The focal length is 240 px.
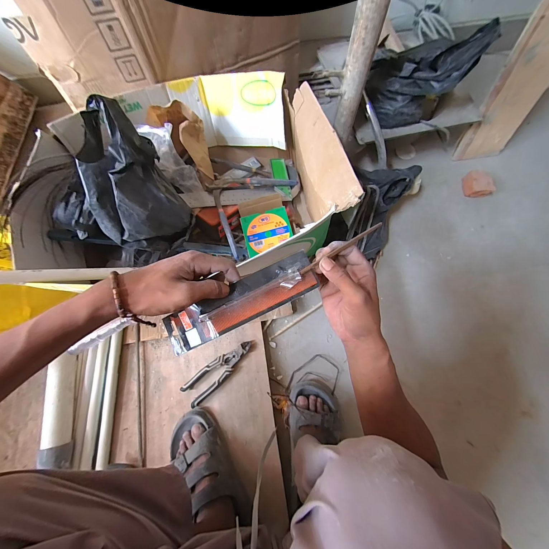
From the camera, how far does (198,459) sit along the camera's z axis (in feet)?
1.59

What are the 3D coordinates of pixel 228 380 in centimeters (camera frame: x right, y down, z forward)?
(-11.1, 25.5, 56.6)

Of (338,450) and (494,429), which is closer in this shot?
(338,450)

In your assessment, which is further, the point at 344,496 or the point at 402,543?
the point at 344,496

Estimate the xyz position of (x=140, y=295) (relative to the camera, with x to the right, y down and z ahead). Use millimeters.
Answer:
(-129, 21, 228)

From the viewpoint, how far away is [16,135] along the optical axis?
66.7 centimetres

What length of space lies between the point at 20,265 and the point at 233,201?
0.40 meters

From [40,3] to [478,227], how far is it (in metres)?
1.05

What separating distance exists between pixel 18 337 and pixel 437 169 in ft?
3.13

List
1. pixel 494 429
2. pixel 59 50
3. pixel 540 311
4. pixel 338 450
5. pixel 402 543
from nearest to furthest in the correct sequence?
1. pixel 402 543
2. pixel 338 450
3. pixel 59 50
4. pixel 494 429
5. pixel 540 311

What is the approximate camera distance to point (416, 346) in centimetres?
59.5

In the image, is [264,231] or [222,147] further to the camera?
[222,147]

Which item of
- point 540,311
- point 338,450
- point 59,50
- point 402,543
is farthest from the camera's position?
point 540,311

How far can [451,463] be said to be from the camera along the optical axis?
1.723 ft

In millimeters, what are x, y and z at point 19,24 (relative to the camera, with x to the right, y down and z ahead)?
(-439, -429, 406)

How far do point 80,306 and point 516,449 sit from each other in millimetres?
889

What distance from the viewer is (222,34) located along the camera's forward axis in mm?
499

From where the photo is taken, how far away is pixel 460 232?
26.37 inches

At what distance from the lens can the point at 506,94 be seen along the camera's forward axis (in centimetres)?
59.1

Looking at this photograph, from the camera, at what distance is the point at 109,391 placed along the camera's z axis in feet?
1.80

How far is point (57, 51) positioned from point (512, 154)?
1.18m

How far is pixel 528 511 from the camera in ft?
1.67

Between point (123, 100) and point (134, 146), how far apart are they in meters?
0.23
